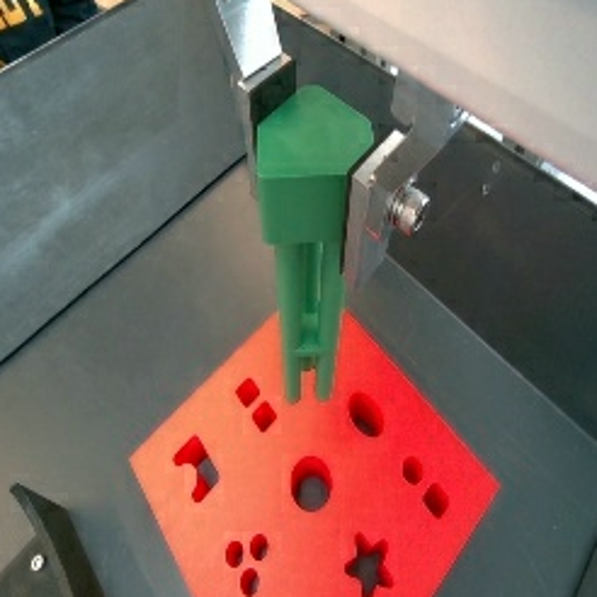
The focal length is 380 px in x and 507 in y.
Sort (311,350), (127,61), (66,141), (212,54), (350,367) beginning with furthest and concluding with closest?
(212,54), (127,61), (66,141), (350,367), (311,350)

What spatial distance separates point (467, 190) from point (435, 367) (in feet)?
0.480

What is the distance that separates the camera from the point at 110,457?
1.281 ft

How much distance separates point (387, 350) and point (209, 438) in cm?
20.8

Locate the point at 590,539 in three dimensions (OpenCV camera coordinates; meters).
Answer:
(0.265, 0.165, 0.344)

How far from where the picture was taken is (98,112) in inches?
18.42

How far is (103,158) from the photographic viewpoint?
1.563ft

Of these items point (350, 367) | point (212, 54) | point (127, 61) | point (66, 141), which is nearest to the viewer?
point (350, 367)

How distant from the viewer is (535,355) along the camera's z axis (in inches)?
15.40

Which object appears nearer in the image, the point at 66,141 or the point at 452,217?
the point at 452,217

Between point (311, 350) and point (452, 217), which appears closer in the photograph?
point (311, 350)

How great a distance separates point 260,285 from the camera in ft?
1.562

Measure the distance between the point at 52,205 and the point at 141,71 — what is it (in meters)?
0.174

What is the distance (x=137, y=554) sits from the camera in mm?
351

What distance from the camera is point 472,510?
0.311 metres

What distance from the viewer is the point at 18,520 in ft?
1.204

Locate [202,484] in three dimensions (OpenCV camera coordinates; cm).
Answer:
(-8.7, 12.7, 34.2)

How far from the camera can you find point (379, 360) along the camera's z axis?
37.2 cm

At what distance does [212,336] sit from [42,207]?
23.3 cm

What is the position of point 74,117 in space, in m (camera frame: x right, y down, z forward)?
(-0.273, -0.165, 0.453)

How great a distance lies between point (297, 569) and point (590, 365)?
300 millimetres

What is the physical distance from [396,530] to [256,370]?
6.45 inches

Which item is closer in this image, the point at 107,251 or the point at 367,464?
the point at 367,464
